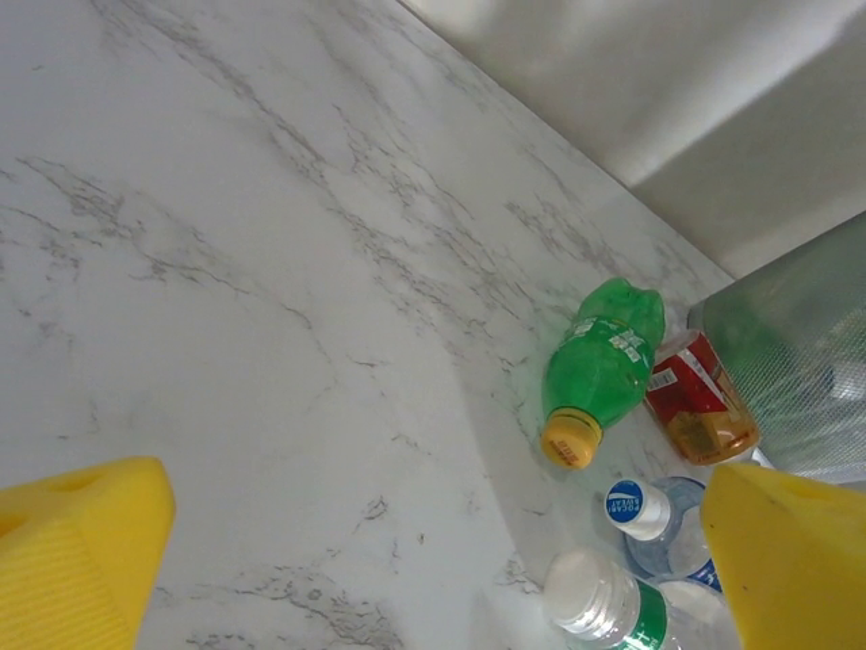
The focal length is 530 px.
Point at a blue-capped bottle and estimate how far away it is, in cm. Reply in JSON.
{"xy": [656, 513], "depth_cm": 29.3}
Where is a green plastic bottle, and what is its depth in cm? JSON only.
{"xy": [597, 375], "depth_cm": 31.4}
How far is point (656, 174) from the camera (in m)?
0.610
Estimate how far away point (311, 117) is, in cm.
32.4
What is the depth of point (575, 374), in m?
0.319
